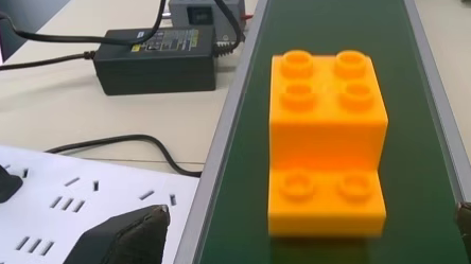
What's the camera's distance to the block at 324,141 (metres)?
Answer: Depth: 0.118 metres.
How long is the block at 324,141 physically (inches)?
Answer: That's around 2.3 inches.
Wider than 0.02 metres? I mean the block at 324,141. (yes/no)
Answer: yes
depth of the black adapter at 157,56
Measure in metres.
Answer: Depth: 0.307 metres.
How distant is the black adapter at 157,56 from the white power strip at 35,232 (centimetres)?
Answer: It's about 16.2 centimetres.
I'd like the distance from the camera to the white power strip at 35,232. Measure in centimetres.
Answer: I'd estimate 19.5 centimetres.
